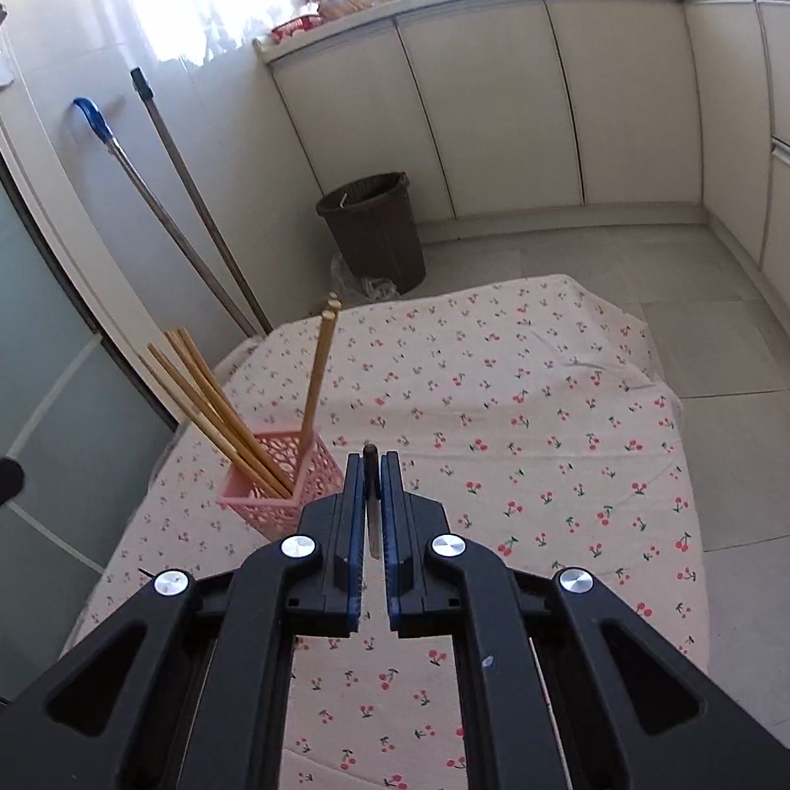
Judging by eye, the cherry-print tablecloth at <513, 420> is 377 mm from the camera.
The physical width of the dark brown waste bin at <374, 229> comes out to 219 mm.
